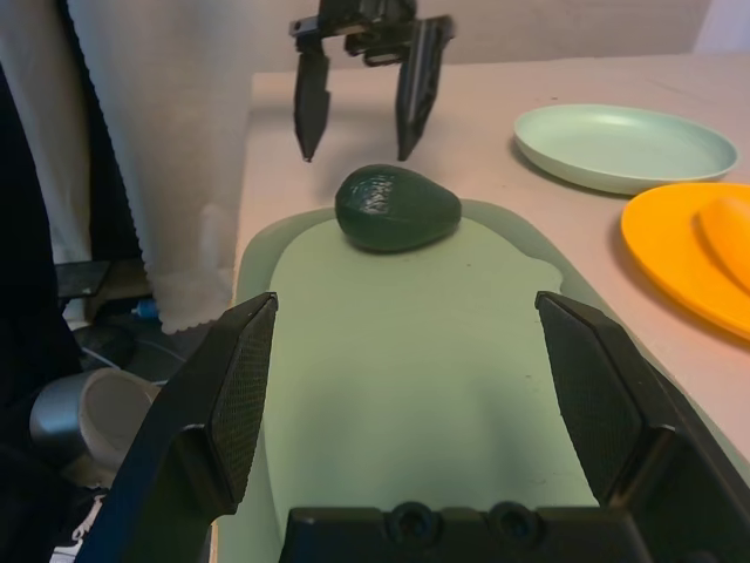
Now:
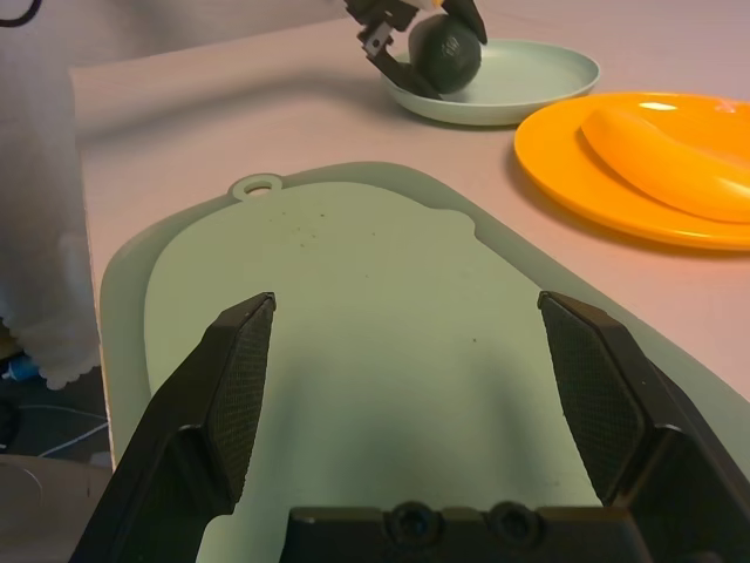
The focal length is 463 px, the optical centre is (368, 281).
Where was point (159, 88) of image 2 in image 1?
hidden
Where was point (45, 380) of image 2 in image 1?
[161, 323]
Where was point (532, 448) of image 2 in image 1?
[555, 480]
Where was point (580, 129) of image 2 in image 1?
[698, 214]
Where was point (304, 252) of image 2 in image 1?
[406, 268]
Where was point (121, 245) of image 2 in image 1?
[263, 228]
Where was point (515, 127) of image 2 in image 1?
[630, 198]
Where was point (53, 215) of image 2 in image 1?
[205, 187]
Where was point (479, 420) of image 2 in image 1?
[516, 443]
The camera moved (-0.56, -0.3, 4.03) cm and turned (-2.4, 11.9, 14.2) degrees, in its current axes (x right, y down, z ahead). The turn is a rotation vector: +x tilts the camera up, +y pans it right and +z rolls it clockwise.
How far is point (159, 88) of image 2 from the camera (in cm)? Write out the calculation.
In image 1: hidden, so can't triangulate
Depth by eye ≈ 48.1 cm
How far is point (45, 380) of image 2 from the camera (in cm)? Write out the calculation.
In image 1: (161, 323)
Lens distortion: small
With the camera's turn undone = (161, 323) rotated by (2.4, -11.9, -14.2) degrees = (52, 376)
Shift in x = 52 - 45 = 7 px, too small to triangulate
Depth by eye ≈ 101.7 cm
